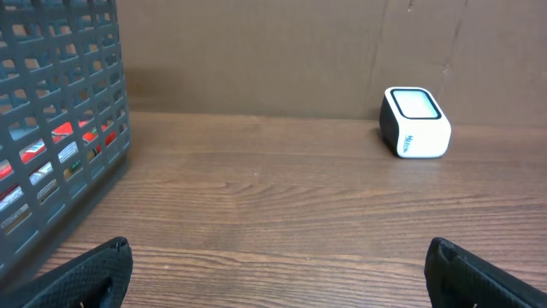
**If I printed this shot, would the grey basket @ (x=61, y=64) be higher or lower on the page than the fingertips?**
Higher

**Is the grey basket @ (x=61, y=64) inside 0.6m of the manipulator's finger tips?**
Yes

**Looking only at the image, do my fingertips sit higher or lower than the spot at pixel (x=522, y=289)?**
Higher

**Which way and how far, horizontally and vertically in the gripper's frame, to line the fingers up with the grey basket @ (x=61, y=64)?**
Left by 0.199m, then up by 0.035m

